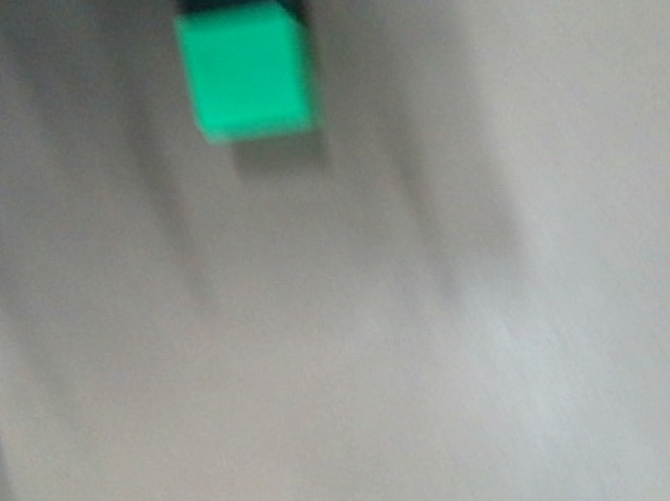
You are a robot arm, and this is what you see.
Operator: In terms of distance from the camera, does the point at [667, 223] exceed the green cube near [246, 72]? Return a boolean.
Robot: True
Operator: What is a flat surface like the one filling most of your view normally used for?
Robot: Supporting things
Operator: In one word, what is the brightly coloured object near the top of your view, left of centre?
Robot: Block
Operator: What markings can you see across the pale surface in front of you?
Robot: The surface looks plain grey, with only soft, blurry shadows and lighter patches across it.
